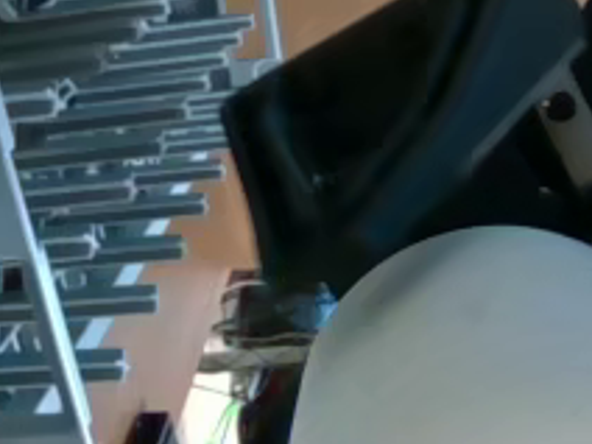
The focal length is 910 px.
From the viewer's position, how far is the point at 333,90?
157 mm

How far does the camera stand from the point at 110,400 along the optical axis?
572mm

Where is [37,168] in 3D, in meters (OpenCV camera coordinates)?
(-0.122, -0.025, 0.427)

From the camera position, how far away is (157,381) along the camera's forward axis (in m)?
0.673

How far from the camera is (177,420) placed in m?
0.709

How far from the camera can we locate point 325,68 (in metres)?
0.159

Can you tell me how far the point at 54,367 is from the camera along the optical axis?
27.9cm

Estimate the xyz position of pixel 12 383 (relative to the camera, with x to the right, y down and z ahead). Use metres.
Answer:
(-0.093, 0.053, 0.291)

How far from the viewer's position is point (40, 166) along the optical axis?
0.426 m

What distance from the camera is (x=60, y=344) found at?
276 millimetres

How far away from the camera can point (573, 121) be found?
0.572ft
